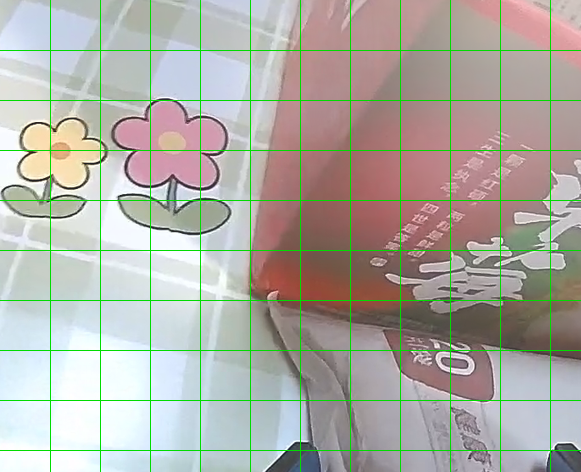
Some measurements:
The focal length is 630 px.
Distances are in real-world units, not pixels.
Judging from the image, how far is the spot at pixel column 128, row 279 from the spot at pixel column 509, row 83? Around 12.2 cm
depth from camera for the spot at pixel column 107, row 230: Around 18.7 cm
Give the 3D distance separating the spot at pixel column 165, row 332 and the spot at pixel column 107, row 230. Around 3.6 cm
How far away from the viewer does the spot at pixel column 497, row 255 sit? Around 15.1 cm
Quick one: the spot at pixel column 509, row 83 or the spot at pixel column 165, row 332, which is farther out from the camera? The spot at pixel column 165, row 332
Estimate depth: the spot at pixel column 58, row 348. Around 16.4 cm
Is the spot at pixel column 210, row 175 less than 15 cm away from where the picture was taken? No
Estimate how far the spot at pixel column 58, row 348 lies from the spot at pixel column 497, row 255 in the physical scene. Around 12.0 cm
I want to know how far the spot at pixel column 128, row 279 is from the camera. Around 18.2 cm
